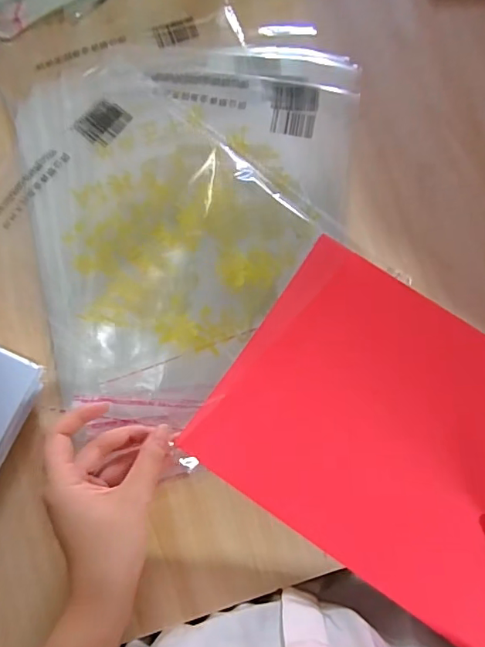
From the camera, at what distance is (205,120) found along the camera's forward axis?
46.3cm

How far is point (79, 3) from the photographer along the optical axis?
49.2cm

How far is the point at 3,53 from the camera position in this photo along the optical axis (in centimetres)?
49.4

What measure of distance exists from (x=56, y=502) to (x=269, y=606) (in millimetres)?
181

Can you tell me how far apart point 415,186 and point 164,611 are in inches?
16.89

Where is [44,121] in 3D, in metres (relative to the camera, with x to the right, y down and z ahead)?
(-0.179, -0.183, 0.471)

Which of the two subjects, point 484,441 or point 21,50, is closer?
point 484,441

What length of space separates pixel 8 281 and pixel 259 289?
22.3 centimetres

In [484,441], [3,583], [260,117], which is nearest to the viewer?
[484,441]

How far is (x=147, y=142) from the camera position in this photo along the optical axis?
1.519 ft

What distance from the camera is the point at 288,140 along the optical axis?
0.46m

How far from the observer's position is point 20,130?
47.5 centimetres

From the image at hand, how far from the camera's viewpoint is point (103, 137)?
46.7cm

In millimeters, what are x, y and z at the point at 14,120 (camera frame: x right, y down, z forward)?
(-209, -187, 479)

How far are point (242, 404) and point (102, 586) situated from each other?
15.2cm

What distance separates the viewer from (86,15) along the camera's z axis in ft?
1.64

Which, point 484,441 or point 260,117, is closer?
point 484,441

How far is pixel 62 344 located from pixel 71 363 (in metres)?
0.02

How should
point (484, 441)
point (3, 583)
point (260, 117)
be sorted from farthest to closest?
point (260, 117), point (3, 583), point (484, 441)

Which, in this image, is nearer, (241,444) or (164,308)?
(241,444)

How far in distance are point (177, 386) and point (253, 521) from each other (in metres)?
0.13

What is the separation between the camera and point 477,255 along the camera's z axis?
43.2cm

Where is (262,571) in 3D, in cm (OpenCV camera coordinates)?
(1.7, 20.6, 39.1)
